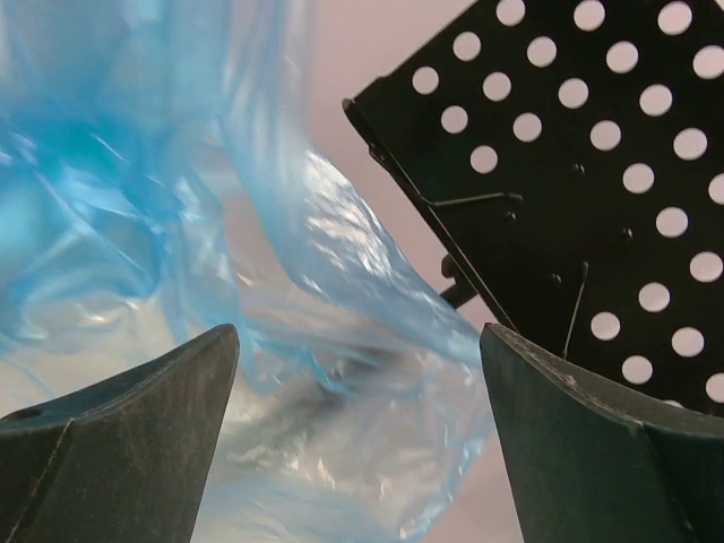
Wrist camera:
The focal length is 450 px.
Along the camera's viewing axis, the point at <686, 356> is 350 mm out.
The point at <582, 113> has a depth from the camera of 356 mm.
Along the camera's viewing axis, the point at <645, 449> is 64 mm out.
Along the optical axis, the point at <371, 89> is offset behind the point at <609, 451> by 323 mm.
In this image, the depth of the point at <658, 395> is roughly 355 mm.
The depth of the point at <29, 522> is 61 mm.
